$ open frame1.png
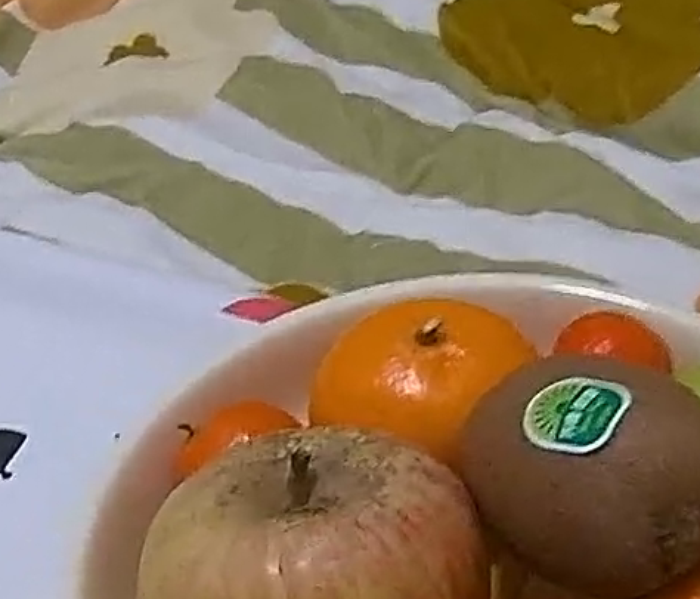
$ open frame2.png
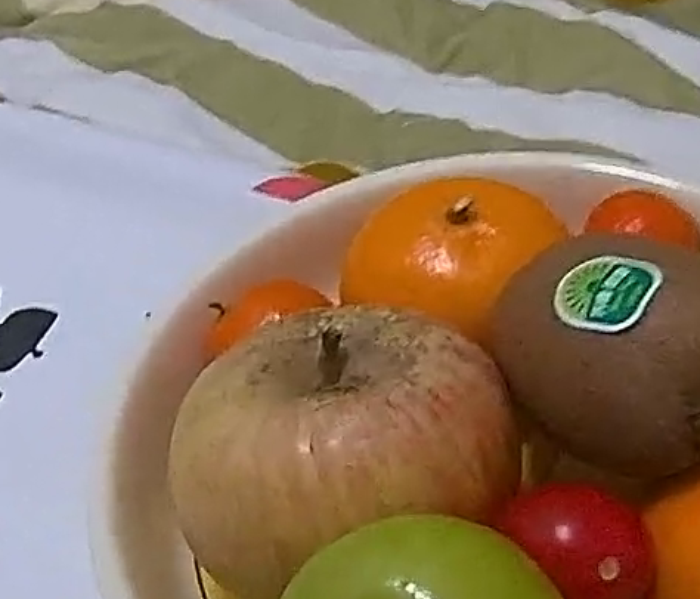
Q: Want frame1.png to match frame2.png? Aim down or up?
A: Down.
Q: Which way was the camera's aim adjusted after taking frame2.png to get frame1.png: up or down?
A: Up.
